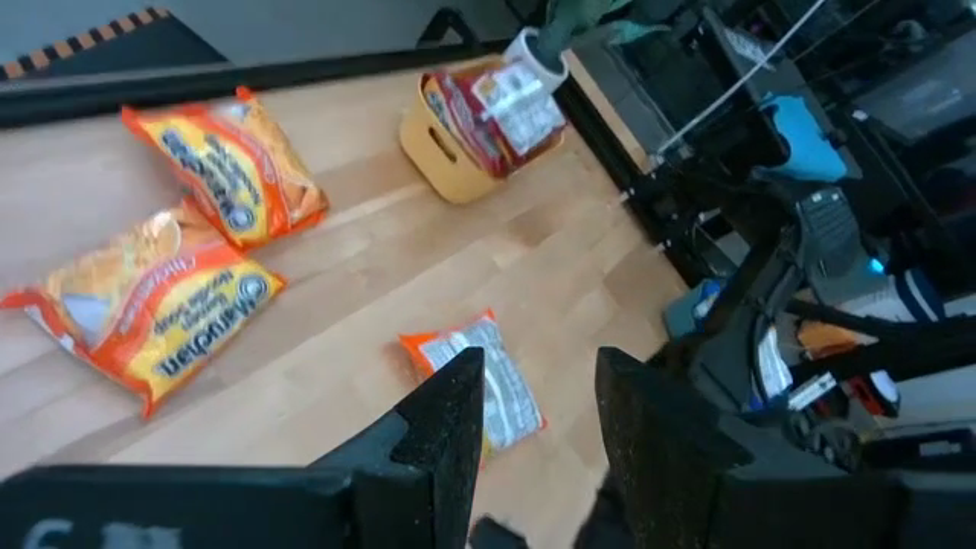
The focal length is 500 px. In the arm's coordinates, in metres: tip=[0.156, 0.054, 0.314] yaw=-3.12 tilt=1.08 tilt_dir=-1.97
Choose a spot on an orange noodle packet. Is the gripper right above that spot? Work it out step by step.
Orange noodle packet: pixel (160, 311)
Going straight down, the gripper lands at: (213, 525)
Offset right in the image ~ -0.076 m
Offset up in the image ~ 0.121 m
Image right, in the arm's axes = (cos(yaw), sin(yaw)) = (cos(-3.12), sin(-3.12)) = (-1.000, -0.022)
Image up, in the arm's axes = (-sin(yaw), cos(yaw)) = (0.022, -1.000)
Move = offset right * image right + offset up * image up = -0.076 * (-1.000, -0.022) + 0.121 * (0.022, -1.000) = (0.079, -0.119) m
Target = tip + move = (0.156, 0.054) + (0.079, -0.119) = (0.235, -0.065) m
Distance to move = sqrt(0.079**2 + (-0.119)**2) = 0.143 m
Lined up (within 0.02 m)? 0.143 >= 0.02, so no
